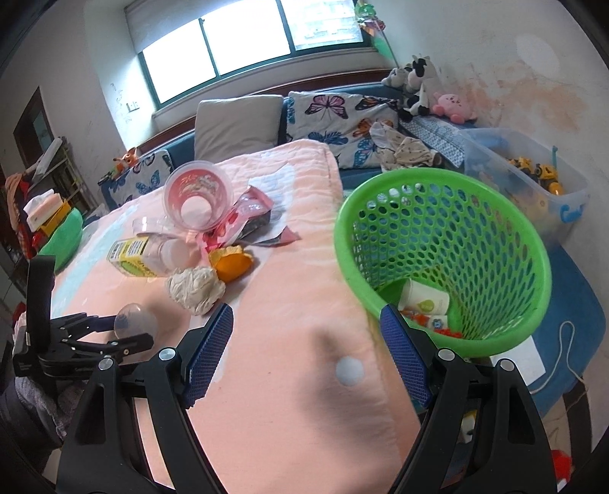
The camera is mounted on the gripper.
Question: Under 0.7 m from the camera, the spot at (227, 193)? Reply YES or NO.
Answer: YES

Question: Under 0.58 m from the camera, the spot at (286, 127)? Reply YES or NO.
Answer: NO

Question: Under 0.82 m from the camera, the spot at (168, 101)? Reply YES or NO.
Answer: NO

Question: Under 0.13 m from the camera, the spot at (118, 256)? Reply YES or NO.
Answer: NO

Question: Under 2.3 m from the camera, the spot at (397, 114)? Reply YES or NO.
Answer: YES

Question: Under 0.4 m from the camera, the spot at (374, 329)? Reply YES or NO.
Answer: YES

